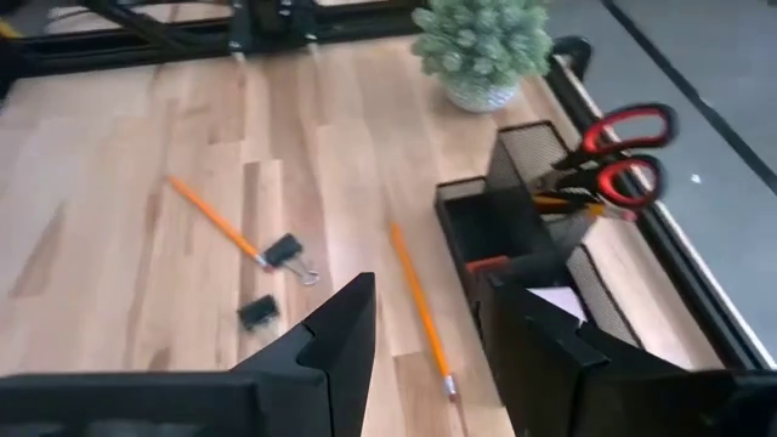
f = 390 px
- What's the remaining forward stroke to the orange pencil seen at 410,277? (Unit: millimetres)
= 233
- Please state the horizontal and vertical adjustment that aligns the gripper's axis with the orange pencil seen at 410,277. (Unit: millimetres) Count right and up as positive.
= [3, -127]
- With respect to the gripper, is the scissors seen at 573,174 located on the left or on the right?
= right
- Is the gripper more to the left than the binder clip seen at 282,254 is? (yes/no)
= No.
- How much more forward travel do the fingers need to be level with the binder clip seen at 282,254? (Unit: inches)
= 9.9
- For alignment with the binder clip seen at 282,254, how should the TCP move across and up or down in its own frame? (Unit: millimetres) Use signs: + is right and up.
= [-122, -111]
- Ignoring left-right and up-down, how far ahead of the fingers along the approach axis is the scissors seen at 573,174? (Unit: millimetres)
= 205
